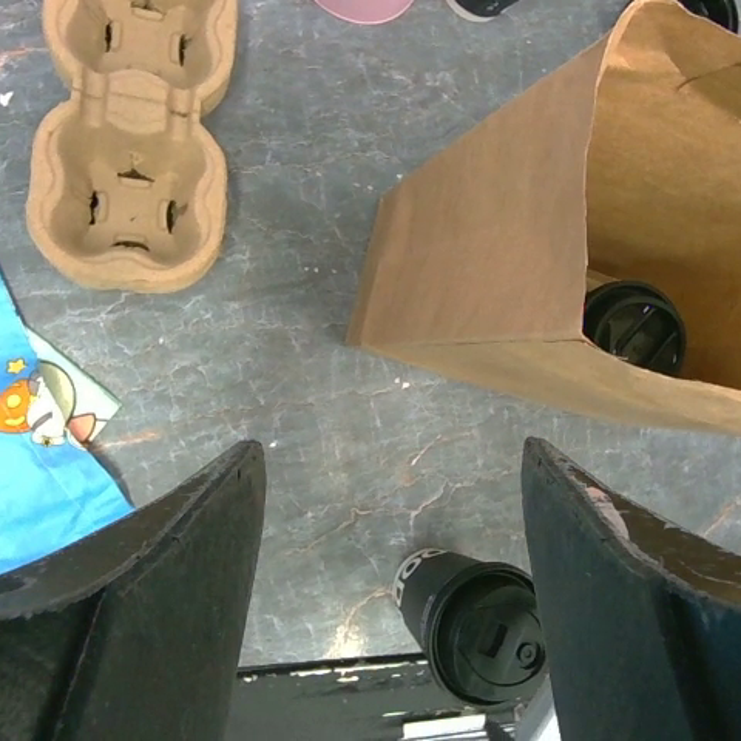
Side offset from my fingertips to the brown paper bag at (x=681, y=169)?
[1] 15 centimetres right
[2] 15 centimetres left
[1]
Side offset from my fingertips to the lid at (x=632, y=317)?
[1] 16 centimetres right
[2] 16 centimetres left
[1]
Tell me the along-axis distance from the gripper's tips to the lid at (x=632, y=317).
[1] 44 centimetres
[2] 22 centimetres
[2]
